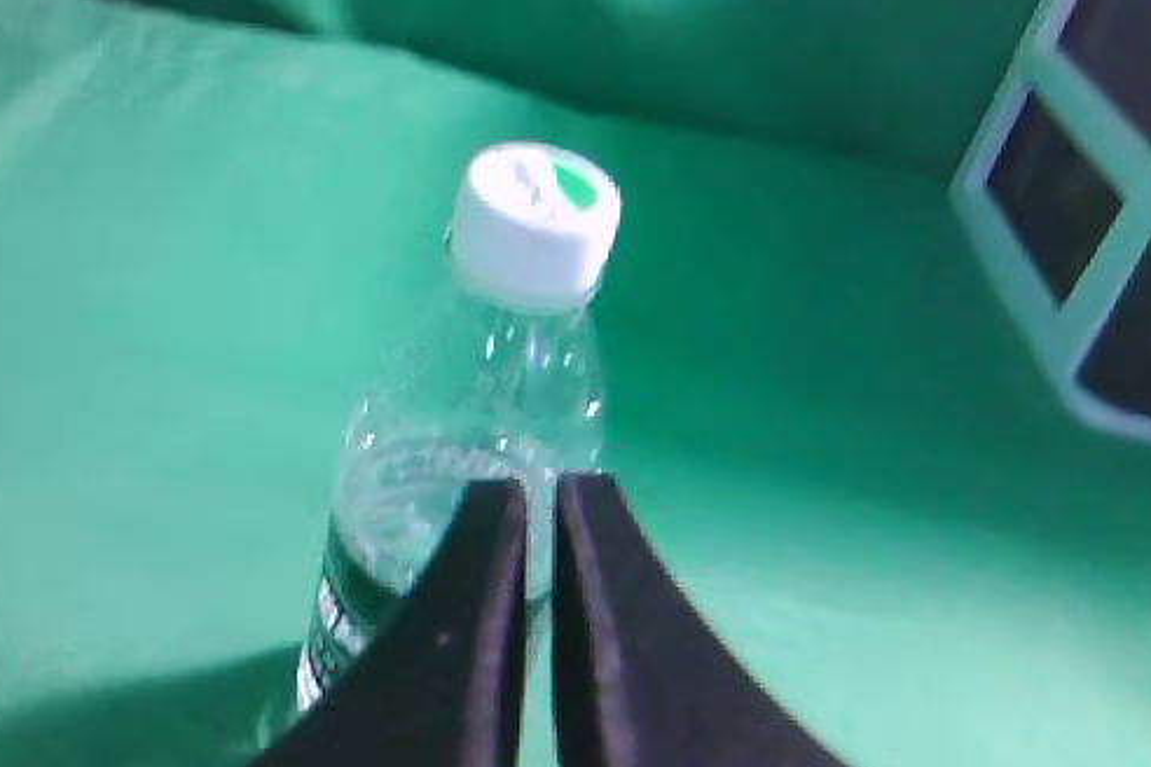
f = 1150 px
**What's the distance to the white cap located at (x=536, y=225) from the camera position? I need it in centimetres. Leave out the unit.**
21.8

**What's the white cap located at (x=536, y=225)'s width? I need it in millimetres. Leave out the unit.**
32

